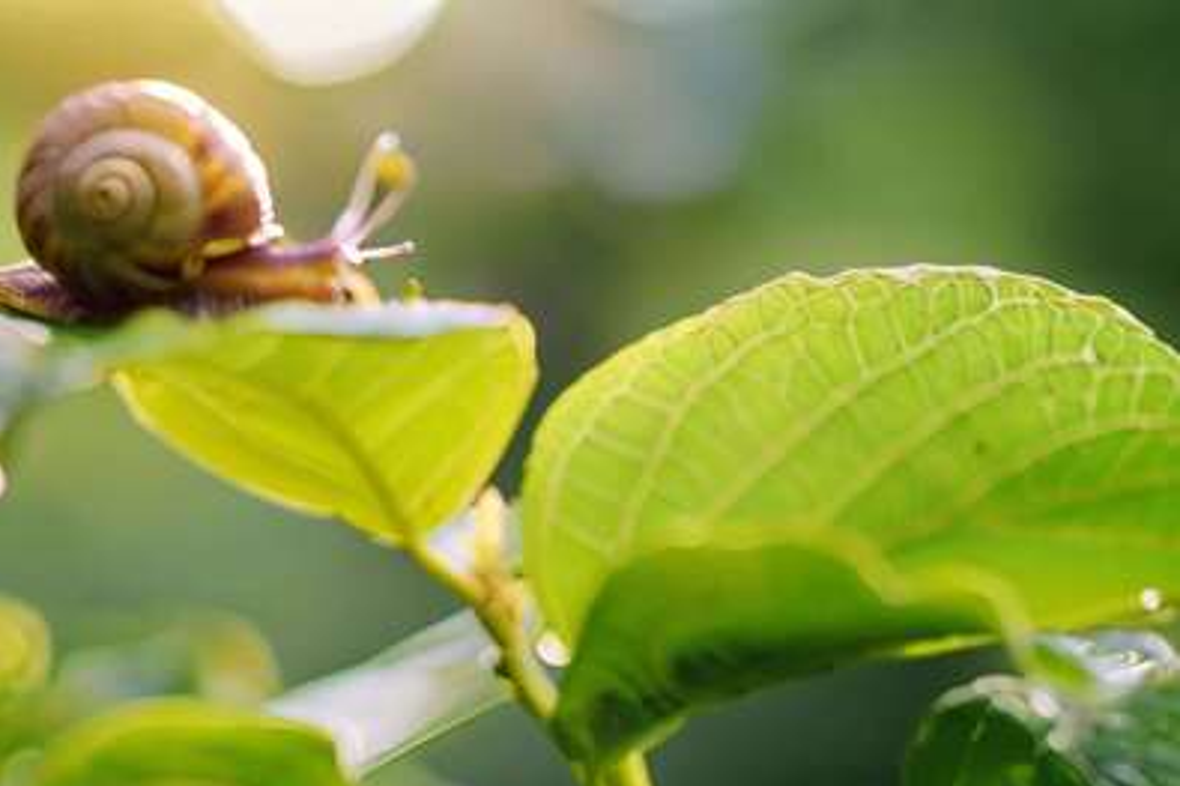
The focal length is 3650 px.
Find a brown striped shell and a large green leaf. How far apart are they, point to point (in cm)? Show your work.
Brown striped shell: at (138, 192), depth: about 37.1 cm
Large green leaf: at (276, 395), depth: about 34.7 cm
Difference across the image: about 2.6 cm
Depth difference = 37.1 - 34.7 = 2.4 cm
Total distance = sqrt(difference across the image^2 + depth difference^2) = sqrt(2.6^2 + 2.4^2) = 3.5 cm
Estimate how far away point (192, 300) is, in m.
0.38
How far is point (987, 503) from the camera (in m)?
0.35
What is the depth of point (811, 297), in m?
0.35
